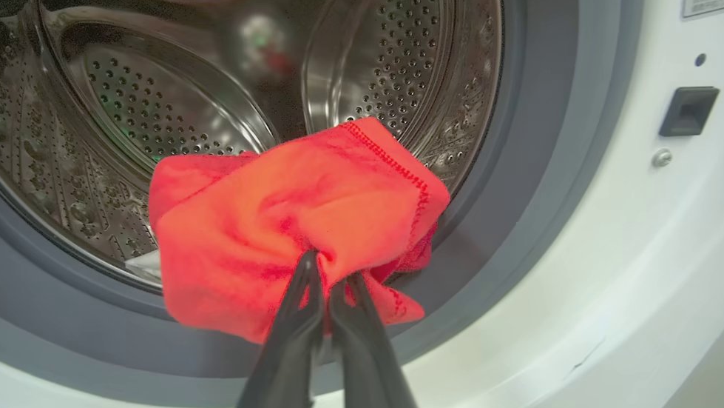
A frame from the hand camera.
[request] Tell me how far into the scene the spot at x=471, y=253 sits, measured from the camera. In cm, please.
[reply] By my estimate, the spot at x=471, y=253 is 17.9cm from the camera.
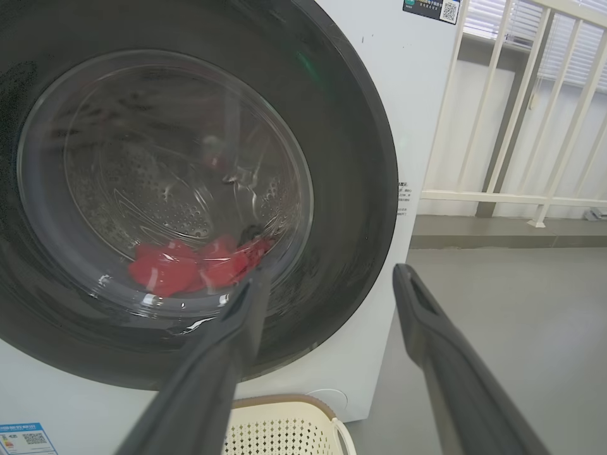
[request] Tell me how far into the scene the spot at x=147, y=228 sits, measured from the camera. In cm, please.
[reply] By my estimate, the spot at x=147, y=228 is 43.3cm from the camera.
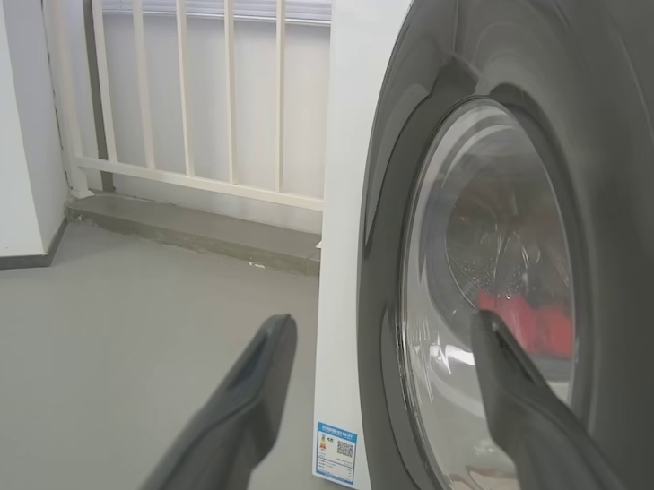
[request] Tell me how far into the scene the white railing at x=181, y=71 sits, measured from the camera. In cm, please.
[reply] By my estimate, the white railing at x=181, y=71 is 135.2cm from the camera.
